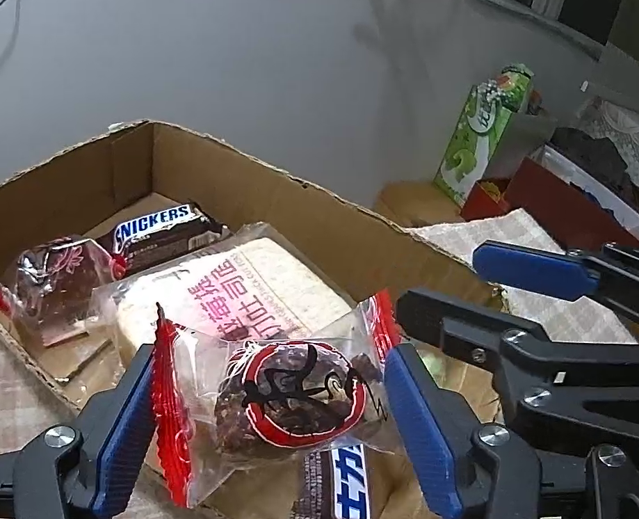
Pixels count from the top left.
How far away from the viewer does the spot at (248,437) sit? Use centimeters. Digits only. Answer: 9.2
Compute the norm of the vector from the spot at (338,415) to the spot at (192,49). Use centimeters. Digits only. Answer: 54.7
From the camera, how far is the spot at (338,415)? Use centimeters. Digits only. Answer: 10.0
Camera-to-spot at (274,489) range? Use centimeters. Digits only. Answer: 16.8
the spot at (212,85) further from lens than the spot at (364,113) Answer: nope
